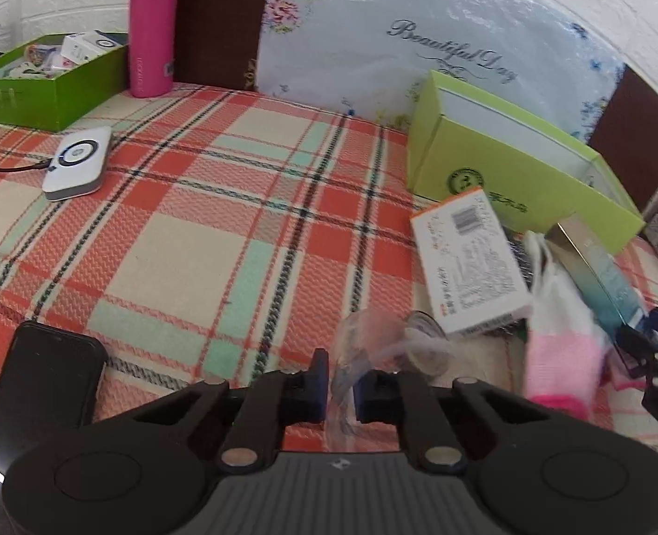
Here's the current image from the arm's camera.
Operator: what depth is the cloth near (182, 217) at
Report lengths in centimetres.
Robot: about 24.3 centimetres
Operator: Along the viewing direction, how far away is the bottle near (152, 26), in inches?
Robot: about 12.1 inches
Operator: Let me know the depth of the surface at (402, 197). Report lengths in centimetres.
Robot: about 31.5 centimetres
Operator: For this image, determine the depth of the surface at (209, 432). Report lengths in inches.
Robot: about 2.8 inches
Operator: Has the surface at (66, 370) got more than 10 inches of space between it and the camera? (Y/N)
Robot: N
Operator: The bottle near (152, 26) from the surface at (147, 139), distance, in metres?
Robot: about 0.169 metres
